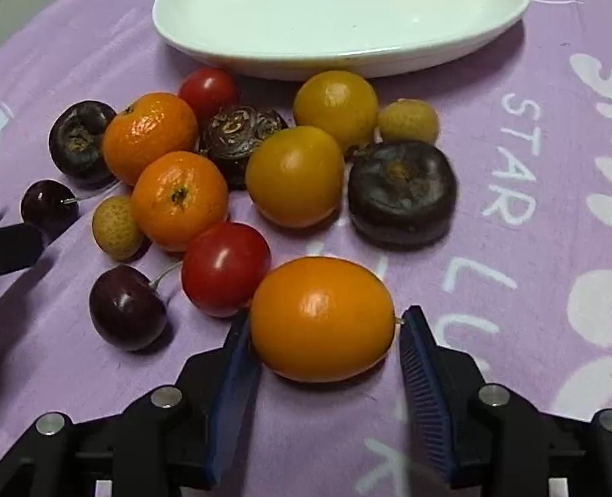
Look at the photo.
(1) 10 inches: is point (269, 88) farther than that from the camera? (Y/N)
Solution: N.
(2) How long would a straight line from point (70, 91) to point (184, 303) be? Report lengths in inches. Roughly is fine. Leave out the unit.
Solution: 8
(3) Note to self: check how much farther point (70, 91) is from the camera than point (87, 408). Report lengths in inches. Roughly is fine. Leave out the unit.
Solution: 4
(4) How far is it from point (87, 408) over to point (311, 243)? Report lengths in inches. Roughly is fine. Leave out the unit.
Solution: 4
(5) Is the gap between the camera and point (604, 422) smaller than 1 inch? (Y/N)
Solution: N.
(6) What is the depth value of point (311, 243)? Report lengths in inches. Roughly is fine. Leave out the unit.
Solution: 6
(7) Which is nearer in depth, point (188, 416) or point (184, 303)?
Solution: point (188, 416)
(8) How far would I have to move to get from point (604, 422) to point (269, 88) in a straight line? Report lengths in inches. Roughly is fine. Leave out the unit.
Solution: 8
